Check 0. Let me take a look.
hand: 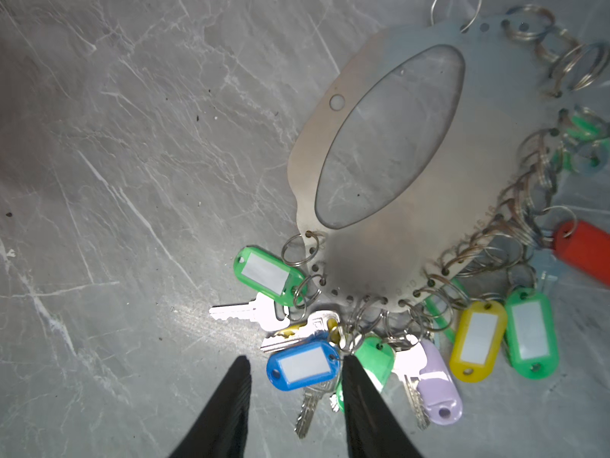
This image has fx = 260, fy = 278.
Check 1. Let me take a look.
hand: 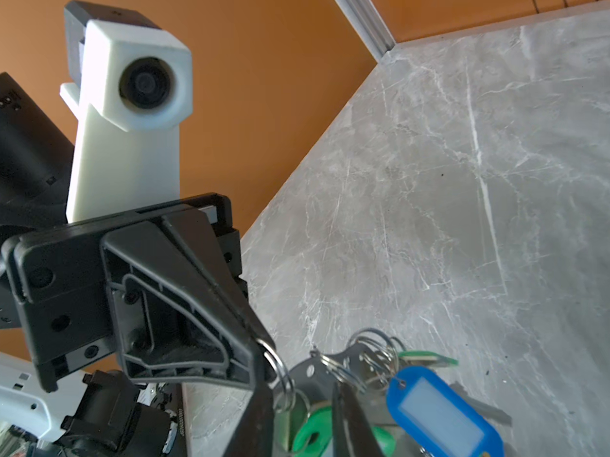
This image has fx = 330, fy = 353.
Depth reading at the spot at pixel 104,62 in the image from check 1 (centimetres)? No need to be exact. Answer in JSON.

{"value_cm": 11}

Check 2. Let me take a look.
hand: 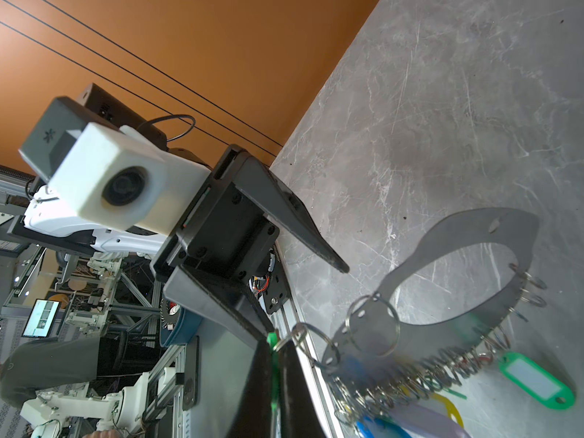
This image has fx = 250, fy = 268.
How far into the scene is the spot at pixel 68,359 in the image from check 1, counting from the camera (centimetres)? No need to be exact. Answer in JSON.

{"value_cm": 15}

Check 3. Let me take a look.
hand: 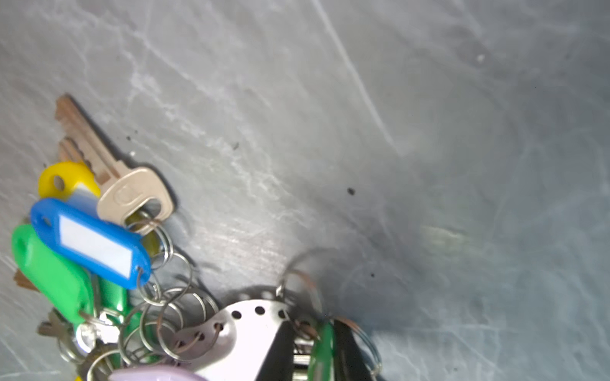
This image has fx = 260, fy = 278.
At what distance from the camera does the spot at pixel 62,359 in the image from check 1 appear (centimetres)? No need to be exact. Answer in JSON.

{"value_cm": 14}

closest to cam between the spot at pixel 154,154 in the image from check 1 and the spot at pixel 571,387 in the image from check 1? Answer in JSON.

{"value": "spot at pixel 154,154 in the image from check 1"}

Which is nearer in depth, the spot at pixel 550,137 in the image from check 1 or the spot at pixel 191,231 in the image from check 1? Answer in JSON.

{"value": "spot at pixel 191,231 in the image from check 1"}

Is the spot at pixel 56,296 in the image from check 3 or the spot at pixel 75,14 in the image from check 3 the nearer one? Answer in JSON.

{"value": "spot at pixel 75,14 in the image from check 3"}

